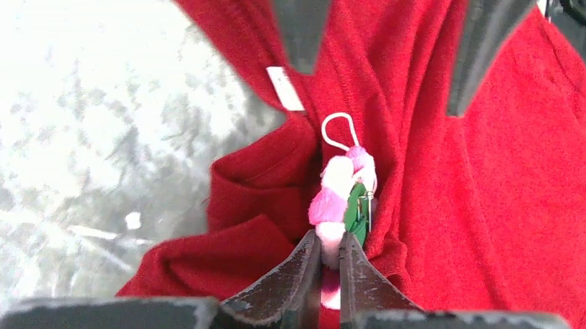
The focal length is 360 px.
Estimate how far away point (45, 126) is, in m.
0.15
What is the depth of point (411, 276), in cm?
20.5
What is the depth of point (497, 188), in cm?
27.1
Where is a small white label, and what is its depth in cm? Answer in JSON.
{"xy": [285, 92], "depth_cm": 18.4}
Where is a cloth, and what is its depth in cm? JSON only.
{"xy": [504, 190], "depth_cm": 27.5}
